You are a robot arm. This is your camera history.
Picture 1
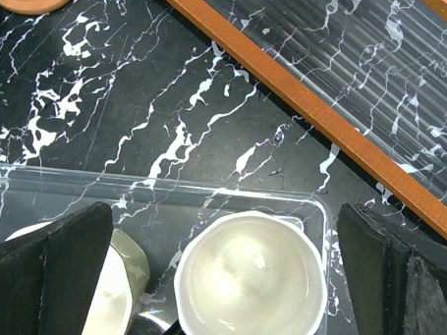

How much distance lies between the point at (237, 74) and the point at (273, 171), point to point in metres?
0.092 m
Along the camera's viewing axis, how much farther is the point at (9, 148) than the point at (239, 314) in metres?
0.108 m
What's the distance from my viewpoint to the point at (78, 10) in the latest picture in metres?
0.355 m
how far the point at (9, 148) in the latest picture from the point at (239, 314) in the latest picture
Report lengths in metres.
0.242 m
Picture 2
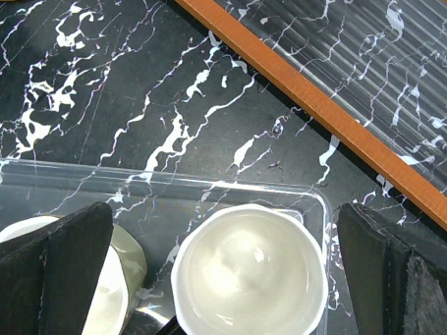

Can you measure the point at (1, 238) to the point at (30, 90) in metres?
0.173 m
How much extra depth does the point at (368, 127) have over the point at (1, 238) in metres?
0.128 m
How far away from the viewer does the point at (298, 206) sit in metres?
0.321 m
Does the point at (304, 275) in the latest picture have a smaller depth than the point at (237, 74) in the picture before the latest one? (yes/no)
yes
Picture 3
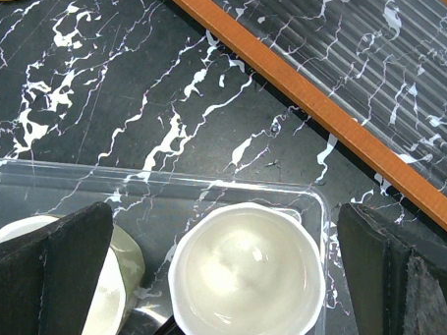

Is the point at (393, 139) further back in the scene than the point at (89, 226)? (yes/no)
yes
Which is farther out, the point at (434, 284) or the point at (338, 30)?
the point at (338, 30)
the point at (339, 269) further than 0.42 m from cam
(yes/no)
no
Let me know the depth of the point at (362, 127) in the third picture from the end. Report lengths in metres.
0.338 m
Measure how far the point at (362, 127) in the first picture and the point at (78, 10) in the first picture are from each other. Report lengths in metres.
0.278 m
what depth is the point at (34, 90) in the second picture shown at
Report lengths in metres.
0.335 m
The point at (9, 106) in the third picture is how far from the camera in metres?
0.333 m
